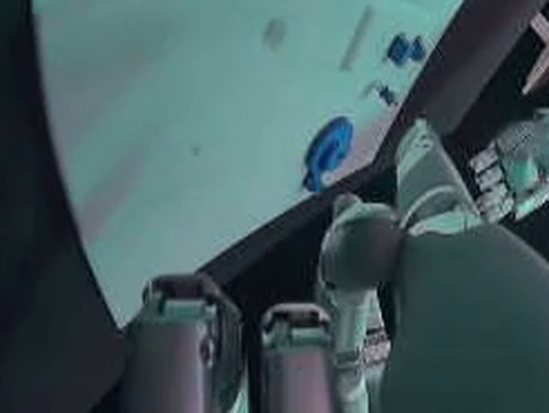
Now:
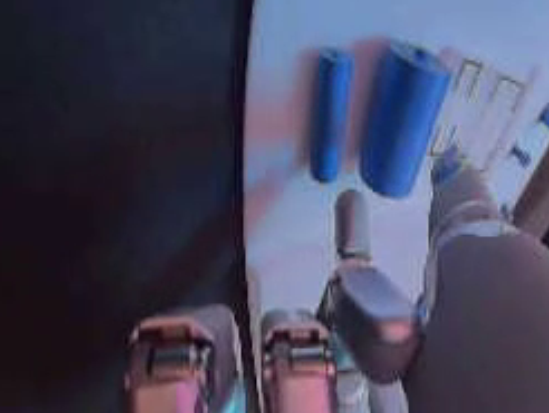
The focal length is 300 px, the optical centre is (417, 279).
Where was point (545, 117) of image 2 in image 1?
out of view
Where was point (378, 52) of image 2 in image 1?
out of view
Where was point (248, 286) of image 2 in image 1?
[40, 50]
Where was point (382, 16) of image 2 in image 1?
out of view
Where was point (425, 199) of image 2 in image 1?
out of view
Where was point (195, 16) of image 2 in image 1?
out of view
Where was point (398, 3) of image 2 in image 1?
out of view
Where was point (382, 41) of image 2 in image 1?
out of view
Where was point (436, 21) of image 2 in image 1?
out of view
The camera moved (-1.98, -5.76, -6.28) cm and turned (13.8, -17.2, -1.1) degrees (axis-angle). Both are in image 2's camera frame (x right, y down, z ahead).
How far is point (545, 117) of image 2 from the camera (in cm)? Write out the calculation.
In image 1: out of view, so can't triangulate
Estimated depth ≈ 27.1 cm
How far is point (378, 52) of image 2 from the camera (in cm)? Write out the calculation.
In image 1: out of view, so can't triangulate
Estimated depth ≈ 12.6 cm
